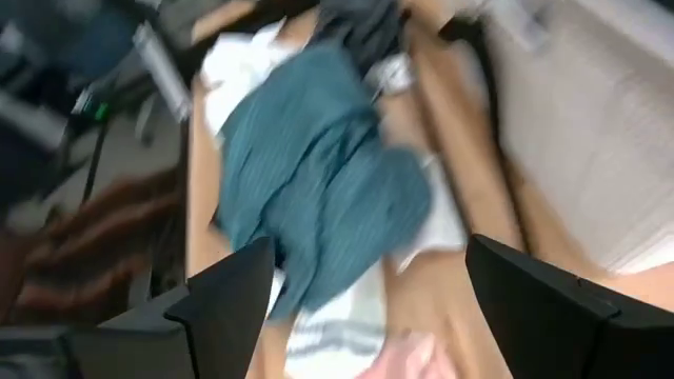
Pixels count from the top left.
measured fingertip distance to the coral-red cloth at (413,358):
21.1 cm.
